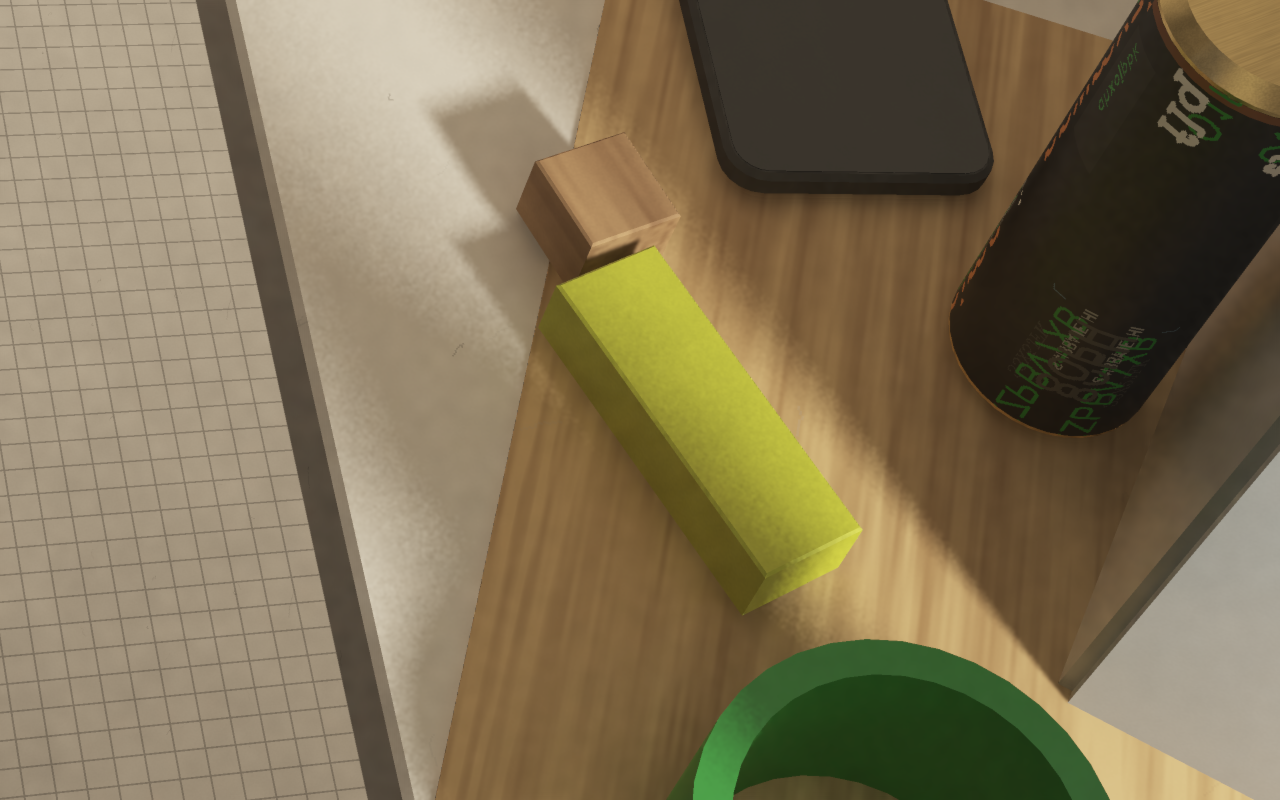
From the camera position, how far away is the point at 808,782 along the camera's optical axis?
658 millimetres

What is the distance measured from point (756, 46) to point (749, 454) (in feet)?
0.428

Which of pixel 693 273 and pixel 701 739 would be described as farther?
pixel 693 273

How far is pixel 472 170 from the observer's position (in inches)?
28.57

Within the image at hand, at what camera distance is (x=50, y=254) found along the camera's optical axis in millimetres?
1442

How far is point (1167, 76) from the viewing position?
0.631 metres

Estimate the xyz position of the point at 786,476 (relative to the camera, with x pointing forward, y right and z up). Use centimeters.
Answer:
(67.8, 3.3, -1.7)

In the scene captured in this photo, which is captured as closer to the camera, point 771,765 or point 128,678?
point 771,765

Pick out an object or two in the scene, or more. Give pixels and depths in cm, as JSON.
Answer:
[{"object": "block", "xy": [595, 206], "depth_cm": 70.2}]

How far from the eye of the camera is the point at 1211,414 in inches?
26.49

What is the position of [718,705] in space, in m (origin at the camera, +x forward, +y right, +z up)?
(0.662, 0.017, -0.067)

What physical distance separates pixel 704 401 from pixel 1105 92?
113mm

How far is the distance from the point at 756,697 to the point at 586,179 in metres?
0.152

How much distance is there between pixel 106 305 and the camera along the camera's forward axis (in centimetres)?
143.5

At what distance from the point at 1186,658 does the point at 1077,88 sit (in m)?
0.193

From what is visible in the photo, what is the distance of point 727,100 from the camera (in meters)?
0.748

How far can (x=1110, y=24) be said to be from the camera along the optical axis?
2.663 feet

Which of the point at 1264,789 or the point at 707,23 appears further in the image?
the point at 707,23
